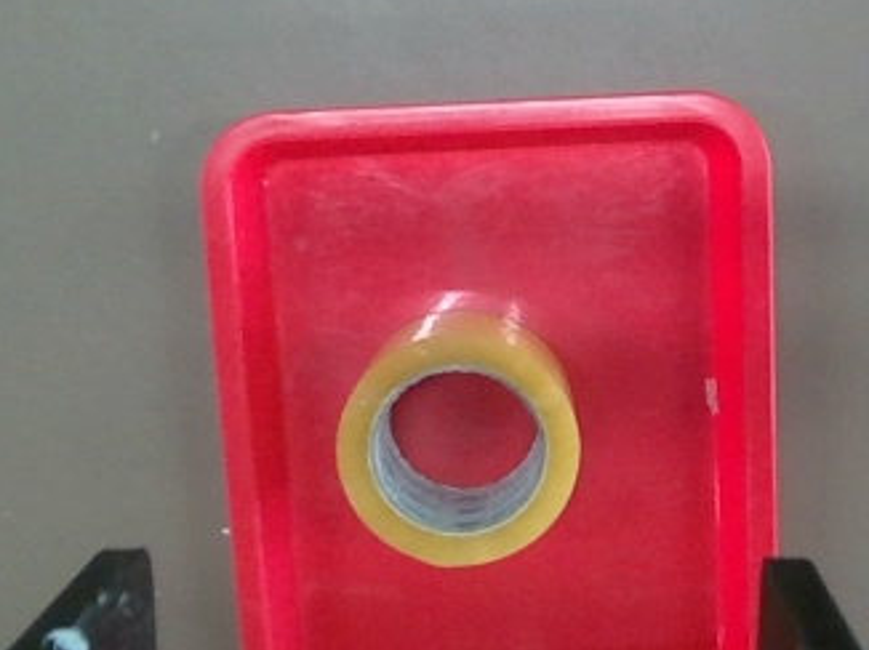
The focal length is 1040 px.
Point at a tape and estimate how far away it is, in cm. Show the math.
Pixel: (441, 523)
Edges: (373, 530), (550, 353)
Apparent size = √((550 - 373)² + (530 - 353)²) = 250 px
Actual size ≈ 11.7 cm
Depth = focal length · actual size / apparent size = 1040 · 11.7 / 250 = 48.7 cm
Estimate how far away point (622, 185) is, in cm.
51.3
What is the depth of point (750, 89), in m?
0.508
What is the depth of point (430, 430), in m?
0.529
